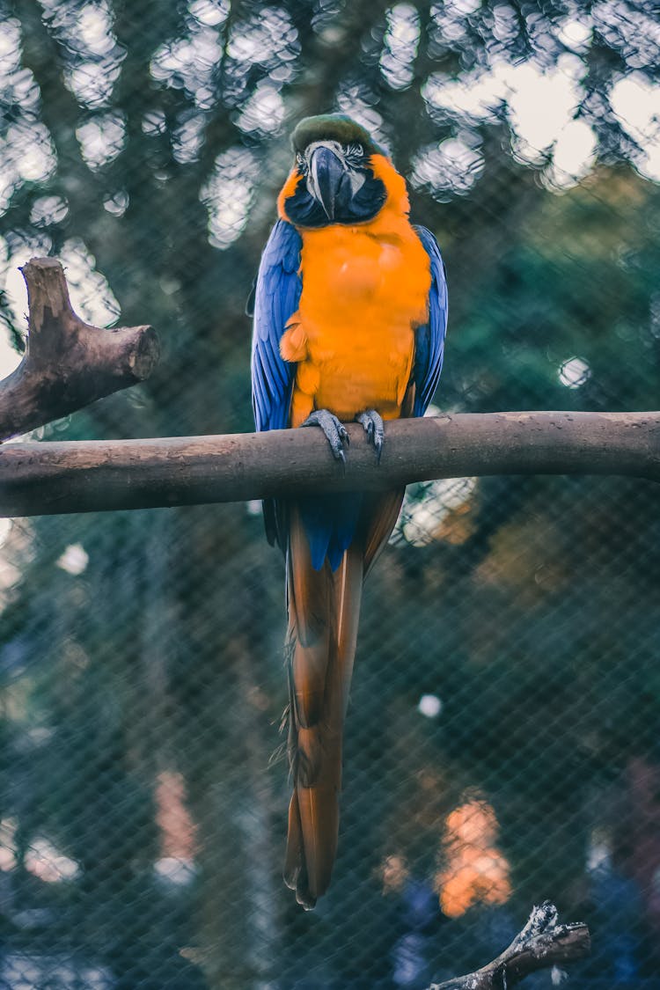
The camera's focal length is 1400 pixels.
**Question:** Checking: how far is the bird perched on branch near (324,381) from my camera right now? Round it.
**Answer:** 5 feet, roughly.

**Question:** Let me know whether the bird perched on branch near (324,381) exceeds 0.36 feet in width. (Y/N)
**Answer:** Y.

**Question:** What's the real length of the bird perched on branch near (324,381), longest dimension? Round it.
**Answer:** I'd put the bird perched on branch near (324,381) at 3 feet.

